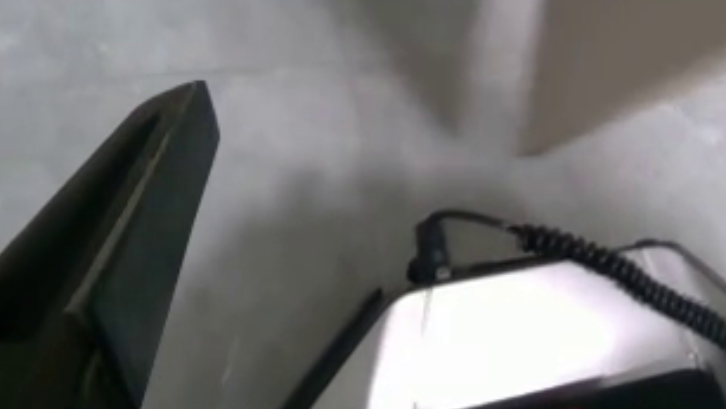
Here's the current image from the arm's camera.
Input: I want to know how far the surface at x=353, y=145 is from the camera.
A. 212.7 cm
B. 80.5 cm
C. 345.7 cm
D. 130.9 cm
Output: B
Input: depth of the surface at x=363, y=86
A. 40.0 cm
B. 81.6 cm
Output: B
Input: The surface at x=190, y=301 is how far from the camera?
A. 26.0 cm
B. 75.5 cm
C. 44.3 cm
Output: B
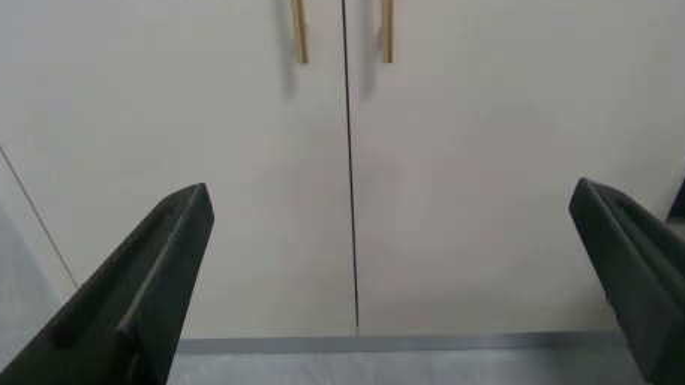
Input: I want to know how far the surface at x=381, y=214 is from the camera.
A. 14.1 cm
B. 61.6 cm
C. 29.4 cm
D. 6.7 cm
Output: B
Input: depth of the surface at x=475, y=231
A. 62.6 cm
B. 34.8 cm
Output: A
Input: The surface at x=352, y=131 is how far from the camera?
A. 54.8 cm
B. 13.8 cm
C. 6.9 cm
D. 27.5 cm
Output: A
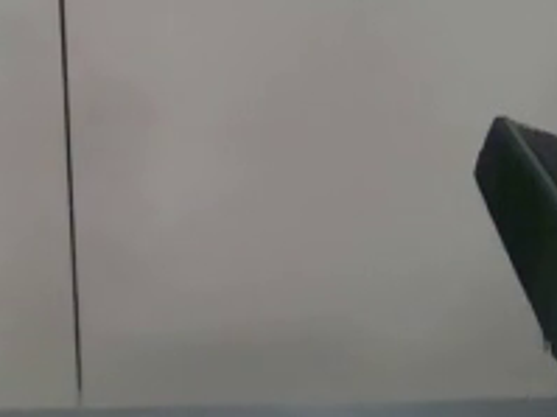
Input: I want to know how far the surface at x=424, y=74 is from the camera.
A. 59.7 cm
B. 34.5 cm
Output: A
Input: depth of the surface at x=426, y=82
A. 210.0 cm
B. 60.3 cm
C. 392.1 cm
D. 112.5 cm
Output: B
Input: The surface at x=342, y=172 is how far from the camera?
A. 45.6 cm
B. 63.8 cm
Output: B
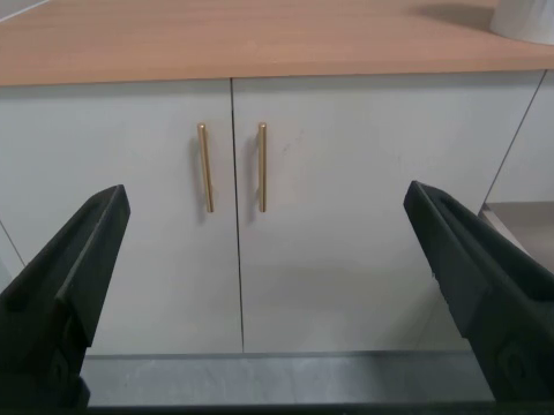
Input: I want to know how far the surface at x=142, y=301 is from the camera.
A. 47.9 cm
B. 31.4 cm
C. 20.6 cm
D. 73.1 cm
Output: D
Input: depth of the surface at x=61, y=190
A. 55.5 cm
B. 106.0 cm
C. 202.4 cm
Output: A
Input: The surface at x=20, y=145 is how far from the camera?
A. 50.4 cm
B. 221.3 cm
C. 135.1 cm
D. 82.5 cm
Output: A
